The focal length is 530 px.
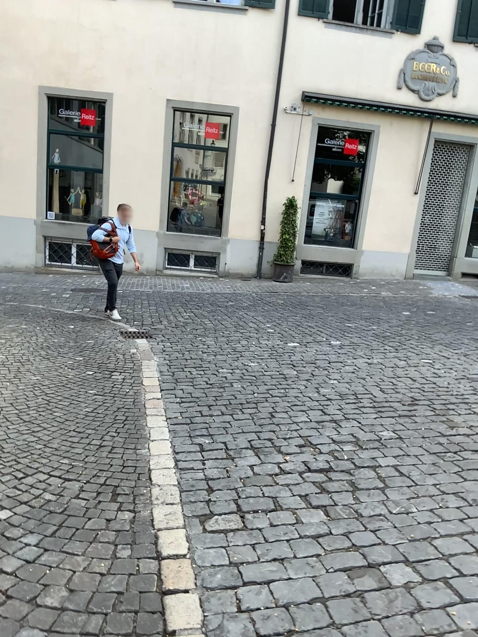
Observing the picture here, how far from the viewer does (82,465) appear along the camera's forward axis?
3025 millimetres

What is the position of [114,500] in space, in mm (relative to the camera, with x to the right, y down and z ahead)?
(-630, 922, 2662)

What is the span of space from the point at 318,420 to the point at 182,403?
1090 millimetres

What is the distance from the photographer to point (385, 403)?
171 inches

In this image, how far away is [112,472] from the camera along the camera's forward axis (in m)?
2.97

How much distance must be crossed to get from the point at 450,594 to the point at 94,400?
292 cm

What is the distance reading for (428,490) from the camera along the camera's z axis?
2.89m

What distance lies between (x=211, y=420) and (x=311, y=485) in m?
1.12

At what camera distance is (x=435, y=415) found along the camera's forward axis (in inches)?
161

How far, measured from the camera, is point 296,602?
1965mm

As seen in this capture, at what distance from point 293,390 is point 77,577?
110 inches

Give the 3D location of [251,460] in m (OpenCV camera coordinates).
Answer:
(0.07, 0.87, 3.22)

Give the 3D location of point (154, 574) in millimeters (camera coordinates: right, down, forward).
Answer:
(-339, 1021, 2096)

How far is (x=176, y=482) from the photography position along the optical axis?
289cm

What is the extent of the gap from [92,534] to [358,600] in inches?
45.6

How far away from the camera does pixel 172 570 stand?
6.98 feet

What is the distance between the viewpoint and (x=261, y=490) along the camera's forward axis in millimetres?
2848
